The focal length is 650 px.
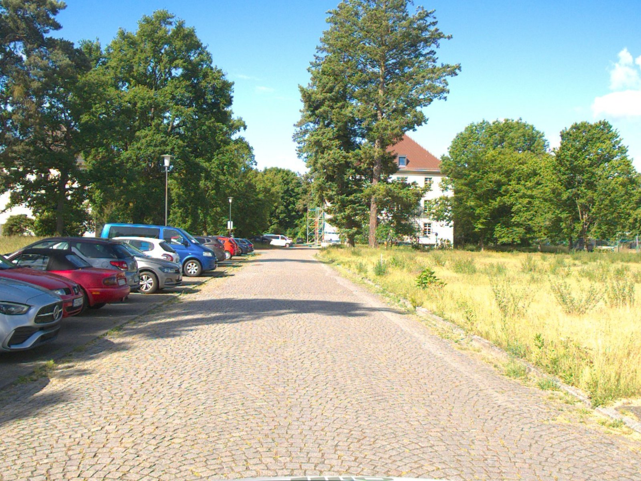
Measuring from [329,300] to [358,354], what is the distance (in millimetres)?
7356

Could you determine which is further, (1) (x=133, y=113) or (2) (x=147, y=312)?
(1) (x=133, y=113)

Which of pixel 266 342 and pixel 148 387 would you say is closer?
pixel 148 387

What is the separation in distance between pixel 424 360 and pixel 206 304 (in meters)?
7.61

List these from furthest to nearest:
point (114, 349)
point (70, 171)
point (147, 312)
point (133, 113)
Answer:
point (133, 113), point (70, 171), point (147, 312), point (114, 349)

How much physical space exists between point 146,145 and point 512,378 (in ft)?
224

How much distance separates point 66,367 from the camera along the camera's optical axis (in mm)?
7995

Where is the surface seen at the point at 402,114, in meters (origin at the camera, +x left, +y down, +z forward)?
(-8.27, -12.12, 65.47)

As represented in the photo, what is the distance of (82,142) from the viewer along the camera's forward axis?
65324 millimetres

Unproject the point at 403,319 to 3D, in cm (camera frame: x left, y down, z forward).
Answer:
(-164, 148, 1283)

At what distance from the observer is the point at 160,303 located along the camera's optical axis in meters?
15.3

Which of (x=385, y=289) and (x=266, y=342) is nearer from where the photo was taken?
(x=266, y=342)

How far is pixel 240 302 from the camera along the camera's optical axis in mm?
15338

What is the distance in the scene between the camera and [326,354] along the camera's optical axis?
8.41 m

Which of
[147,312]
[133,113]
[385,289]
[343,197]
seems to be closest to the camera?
[147,312]

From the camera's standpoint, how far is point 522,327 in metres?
9.76

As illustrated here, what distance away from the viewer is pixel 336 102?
6684 cm

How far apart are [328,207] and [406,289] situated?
1993 inches

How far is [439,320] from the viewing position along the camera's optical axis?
13.0m

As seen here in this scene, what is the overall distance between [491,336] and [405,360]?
7.83ft

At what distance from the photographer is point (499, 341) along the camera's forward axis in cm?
968

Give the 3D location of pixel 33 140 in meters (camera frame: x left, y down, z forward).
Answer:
(27.15, -9.03, 60.54)

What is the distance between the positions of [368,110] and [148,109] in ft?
80.6
